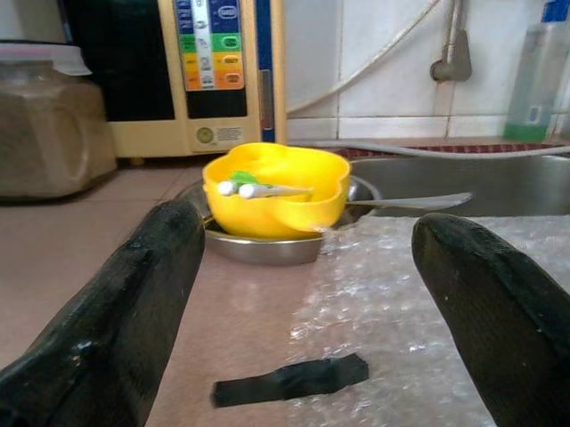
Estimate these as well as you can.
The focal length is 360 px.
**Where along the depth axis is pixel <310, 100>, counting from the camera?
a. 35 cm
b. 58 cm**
b. 58 cm

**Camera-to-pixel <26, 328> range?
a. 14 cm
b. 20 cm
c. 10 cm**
b. 20 cm

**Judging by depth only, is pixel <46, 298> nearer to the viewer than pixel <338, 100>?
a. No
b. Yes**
b. Yes

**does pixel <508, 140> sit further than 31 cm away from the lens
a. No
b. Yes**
b. Yes

